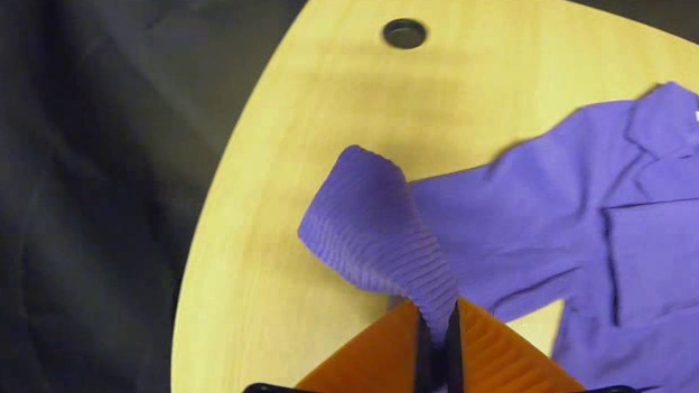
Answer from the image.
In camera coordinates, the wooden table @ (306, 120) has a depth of 35.3 cm.
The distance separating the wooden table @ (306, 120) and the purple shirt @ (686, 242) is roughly 42.0 cm.
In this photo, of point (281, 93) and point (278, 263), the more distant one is point (281, 93).
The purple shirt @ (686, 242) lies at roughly 24.0 cm from the camera.
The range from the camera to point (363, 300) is 28.7 cm.
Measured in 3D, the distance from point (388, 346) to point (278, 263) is 21.9 cm.
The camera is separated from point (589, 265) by 26.0 cm.
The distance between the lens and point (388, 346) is 10.3 cm.
